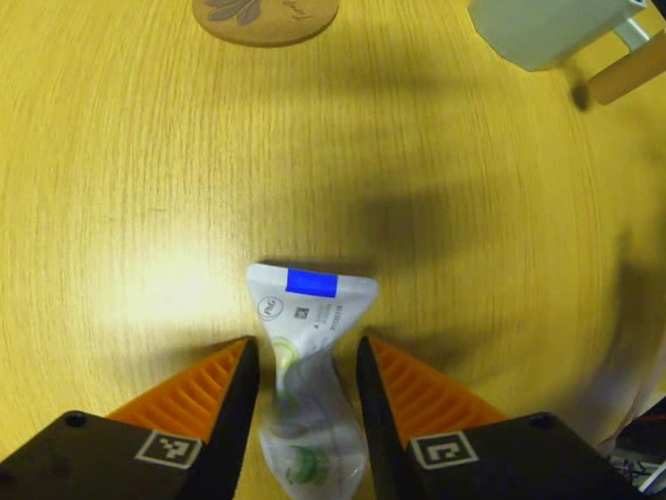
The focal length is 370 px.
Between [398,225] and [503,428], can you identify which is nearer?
[503,428]

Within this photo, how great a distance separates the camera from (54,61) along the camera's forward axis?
116 millimetres

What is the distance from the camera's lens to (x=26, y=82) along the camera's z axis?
0.370 feet

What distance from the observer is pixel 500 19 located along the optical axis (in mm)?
146

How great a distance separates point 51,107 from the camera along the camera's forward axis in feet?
0.39

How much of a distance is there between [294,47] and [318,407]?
18.3cm

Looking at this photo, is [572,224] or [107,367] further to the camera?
[572,224]

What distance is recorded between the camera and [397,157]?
0.505 feet

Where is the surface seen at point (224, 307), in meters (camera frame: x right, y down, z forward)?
(-0.045, 0.028, 0.144)

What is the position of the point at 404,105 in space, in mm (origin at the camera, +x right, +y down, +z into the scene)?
(35, -76, 154)

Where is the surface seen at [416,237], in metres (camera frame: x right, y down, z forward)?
(0.038, -0.006, 0.158)

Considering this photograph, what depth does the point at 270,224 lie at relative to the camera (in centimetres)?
14.6

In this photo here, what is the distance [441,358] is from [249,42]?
0.634 ft

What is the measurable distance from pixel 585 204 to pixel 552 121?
6.0 centimetres

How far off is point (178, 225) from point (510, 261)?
15.7 centimetres

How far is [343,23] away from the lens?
0.485 feet

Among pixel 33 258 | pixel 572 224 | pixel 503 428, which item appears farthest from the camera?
pixel 572 224

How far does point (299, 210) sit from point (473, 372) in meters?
0.13

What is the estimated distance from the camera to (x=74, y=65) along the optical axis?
0.12 meters

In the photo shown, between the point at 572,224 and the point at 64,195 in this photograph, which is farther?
the point at 572,224

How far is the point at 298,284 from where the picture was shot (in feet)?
0.43

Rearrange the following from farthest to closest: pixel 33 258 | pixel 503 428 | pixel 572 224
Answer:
pixel 572 224 → pixel 33 258 → pixel 503 428
